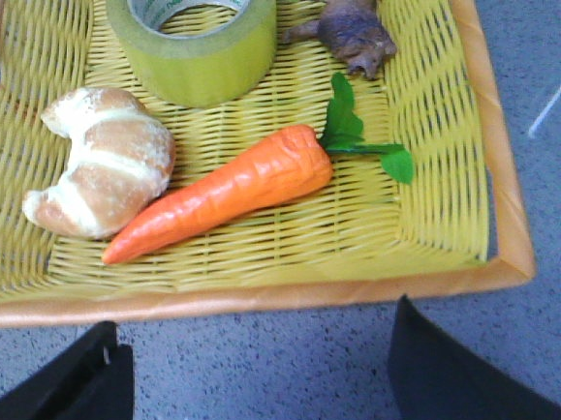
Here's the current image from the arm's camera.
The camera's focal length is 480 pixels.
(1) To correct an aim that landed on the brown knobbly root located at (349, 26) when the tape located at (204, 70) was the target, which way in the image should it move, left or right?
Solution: left
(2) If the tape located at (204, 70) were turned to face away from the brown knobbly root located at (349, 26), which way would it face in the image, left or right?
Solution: left
